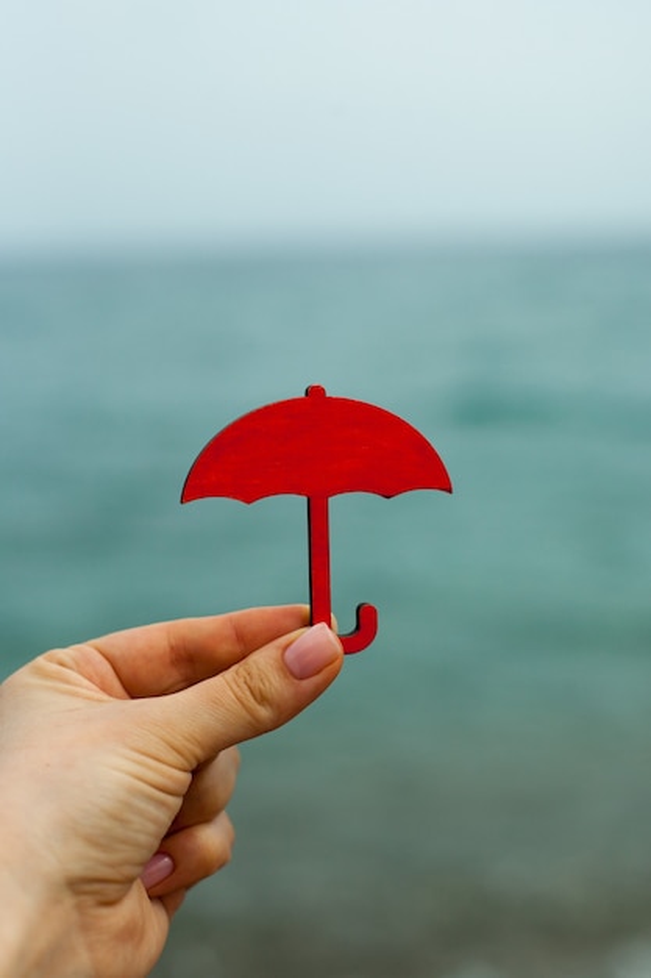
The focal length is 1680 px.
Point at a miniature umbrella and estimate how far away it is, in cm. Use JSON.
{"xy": [319, 471], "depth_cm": 44.1}
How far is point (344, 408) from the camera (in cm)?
44.0
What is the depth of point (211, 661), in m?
0.501
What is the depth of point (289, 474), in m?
0.440
